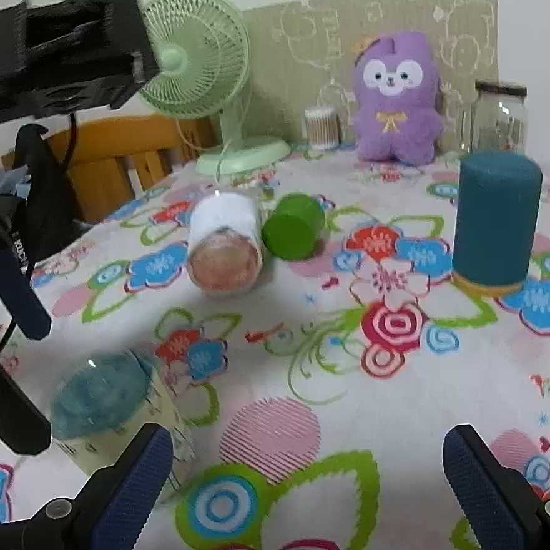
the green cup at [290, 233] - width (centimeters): 4.6
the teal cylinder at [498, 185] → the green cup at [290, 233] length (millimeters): 182
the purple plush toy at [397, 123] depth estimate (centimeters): 49.5
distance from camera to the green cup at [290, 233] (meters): 0.335
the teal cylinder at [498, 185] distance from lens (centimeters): 22.5
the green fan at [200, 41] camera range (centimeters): 41.3
